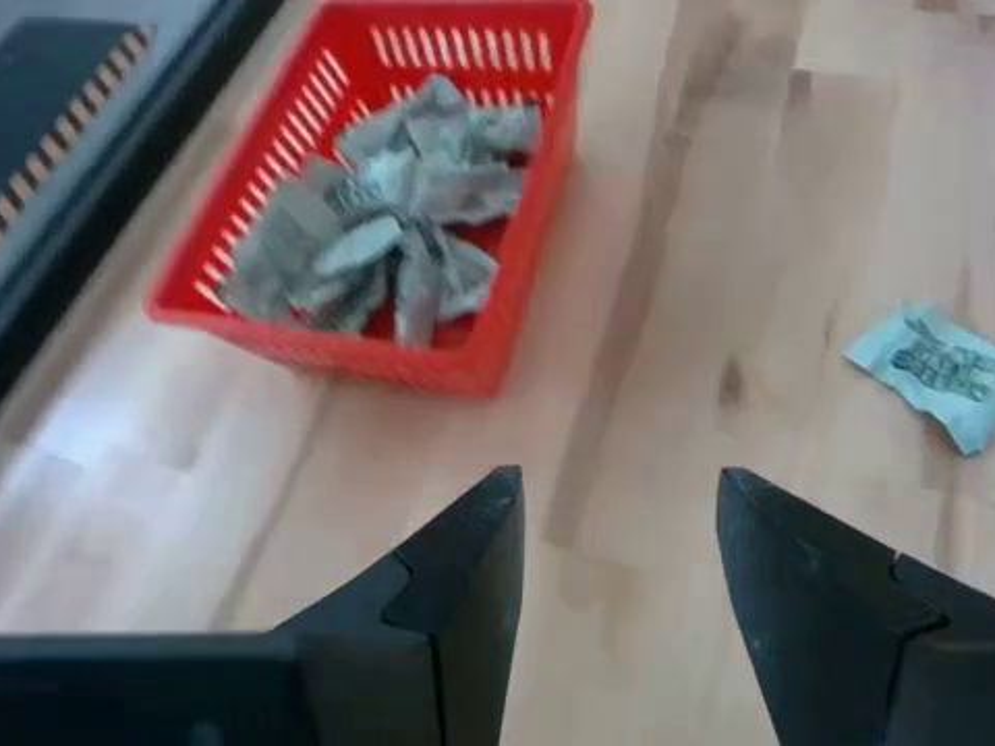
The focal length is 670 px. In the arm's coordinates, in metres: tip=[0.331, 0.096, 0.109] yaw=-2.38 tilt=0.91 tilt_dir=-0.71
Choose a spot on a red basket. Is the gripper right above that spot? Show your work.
Red basket: pixel (502, 48)
Going straight down, the gripper lands at: (644, 627)
Error right in the image ≈ -0.039 m
Error up in the image ≈ 0.204 m
Image right, in the arm's axes = (cos(yaw), sin(yaw)) = (cos(-2.38), sin(-2.38)) = (-0.724, -0.690)
Image up, in the arm's axes = (-sin(yaw), cos(yaw)) = (0.690, -0.724)
Move = error right × image right + error up × image up = -0.039 × (-0.724, -0.690) + 0.204 × (0.690, -0.724) = (0.169, -0.121) m
Target = tip + move = (0.331, 0.096) + (0.169, -0.121) = (0.500, -0.025) m
Distance to move = √(0.169² + (-0.121)²) = 0.208 m
Lined up (within 0.02 m)? 0.208 ≥ 0.02, so no
